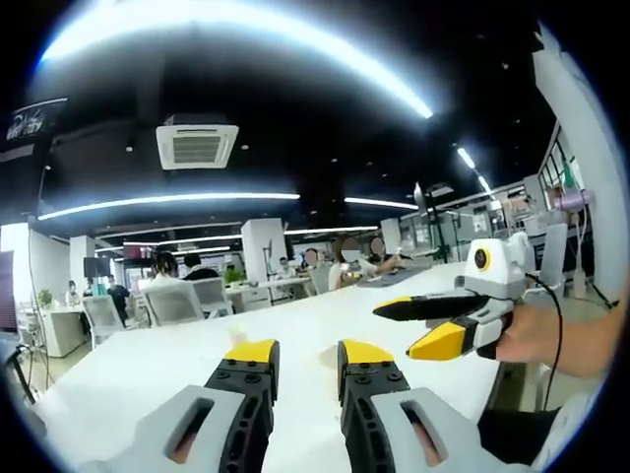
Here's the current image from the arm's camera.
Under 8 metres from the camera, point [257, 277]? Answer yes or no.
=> yes
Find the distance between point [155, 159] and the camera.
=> 2.15 metres
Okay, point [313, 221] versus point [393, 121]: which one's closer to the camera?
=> point [393, 121]
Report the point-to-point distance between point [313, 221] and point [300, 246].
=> 0.73 metres
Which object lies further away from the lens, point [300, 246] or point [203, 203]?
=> point [300, 246]
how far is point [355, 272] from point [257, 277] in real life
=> 3.64 metres
